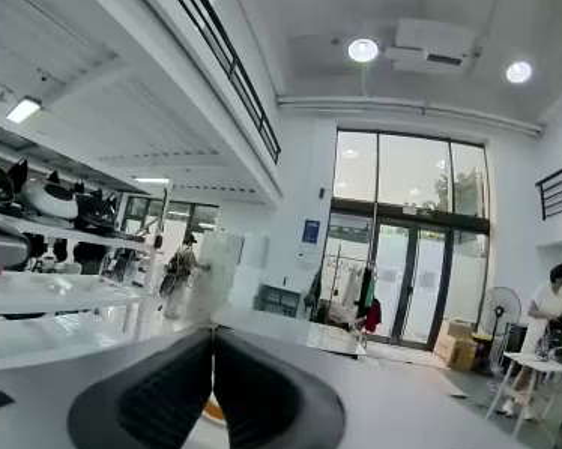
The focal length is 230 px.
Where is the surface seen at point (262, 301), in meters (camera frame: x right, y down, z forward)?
(-0.327, 1.498, 4.334)

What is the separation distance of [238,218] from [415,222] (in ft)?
12.21

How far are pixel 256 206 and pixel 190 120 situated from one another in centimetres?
299.9

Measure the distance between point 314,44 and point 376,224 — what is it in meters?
3.90

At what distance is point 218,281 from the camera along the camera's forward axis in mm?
4297

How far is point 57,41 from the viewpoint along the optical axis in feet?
3.02

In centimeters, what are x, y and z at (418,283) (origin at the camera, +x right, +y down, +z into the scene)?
(280.6, 115.3, 444.0)

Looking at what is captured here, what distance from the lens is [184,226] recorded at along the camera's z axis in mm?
5139

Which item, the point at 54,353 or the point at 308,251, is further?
the point at 308,251

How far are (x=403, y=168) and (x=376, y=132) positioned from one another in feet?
3.30

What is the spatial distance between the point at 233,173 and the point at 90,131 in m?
2.47

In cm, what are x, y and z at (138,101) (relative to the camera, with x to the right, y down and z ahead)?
(-146.6, -136.8, 193.1)

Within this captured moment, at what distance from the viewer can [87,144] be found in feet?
9.30

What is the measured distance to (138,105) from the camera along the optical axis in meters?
2.01

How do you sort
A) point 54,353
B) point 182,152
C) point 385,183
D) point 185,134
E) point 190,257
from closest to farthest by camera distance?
1. point 54,353
2. point 185,134
3. point 182,152
4. point 190,257
5. point 385,183

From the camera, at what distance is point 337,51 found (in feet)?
13.89

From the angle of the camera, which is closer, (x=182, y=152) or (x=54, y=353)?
(x=54, y=353)

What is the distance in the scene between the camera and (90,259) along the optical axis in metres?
1.43

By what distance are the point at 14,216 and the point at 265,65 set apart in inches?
184.73

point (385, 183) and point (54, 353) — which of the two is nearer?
point (54, 353)

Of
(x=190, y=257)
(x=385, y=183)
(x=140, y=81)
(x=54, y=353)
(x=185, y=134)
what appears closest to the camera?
(x=54, y=353)

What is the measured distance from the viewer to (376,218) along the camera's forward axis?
473.3 centimetres

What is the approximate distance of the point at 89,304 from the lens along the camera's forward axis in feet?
3.31
